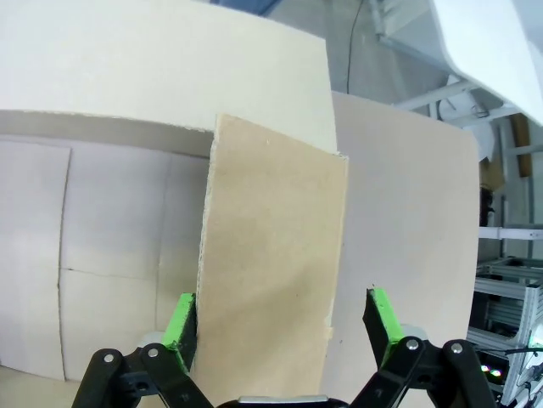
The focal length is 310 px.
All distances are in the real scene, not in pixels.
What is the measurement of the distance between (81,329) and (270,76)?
29.2 centimetres

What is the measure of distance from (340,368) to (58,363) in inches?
13.13

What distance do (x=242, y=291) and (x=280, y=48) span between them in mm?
200

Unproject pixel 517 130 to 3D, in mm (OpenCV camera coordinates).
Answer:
(1944, -638, 1822)

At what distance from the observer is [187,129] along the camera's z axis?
20.0 cm

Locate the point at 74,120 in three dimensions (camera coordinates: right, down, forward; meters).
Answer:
(-0.141, -0.065, 0.181)

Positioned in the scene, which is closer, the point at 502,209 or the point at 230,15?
the point at 230,15

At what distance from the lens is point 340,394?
0.354 metres

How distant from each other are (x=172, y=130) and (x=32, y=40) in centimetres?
14.7

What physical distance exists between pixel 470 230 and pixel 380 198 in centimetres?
21.8

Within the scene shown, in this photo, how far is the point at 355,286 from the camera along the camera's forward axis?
14.04 inches

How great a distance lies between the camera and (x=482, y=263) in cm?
164.0

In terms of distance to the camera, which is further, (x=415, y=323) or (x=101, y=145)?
(x=415, y=323)

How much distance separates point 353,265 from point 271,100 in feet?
0.728

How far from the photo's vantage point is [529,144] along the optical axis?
1722mm

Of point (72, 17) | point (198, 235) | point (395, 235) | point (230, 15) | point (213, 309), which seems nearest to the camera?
point (213, 309)

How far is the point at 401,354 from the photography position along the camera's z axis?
3.51 inches

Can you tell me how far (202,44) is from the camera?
0.210 metres

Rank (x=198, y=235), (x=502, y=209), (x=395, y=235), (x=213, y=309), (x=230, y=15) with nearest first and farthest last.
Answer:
(x=213, y=309) < (x=230, y=15) < (x=198, y=235) < (x=395, y=235) < (x=502, y=209)

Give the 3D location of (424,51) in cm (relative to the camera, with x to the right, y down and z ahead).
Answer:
(90.1, -94.3, 149.1)

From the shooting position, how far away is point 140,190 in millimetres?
270

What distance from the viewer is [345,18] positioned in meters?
1.348

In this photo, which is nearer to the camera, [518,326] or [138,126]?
[138,126]
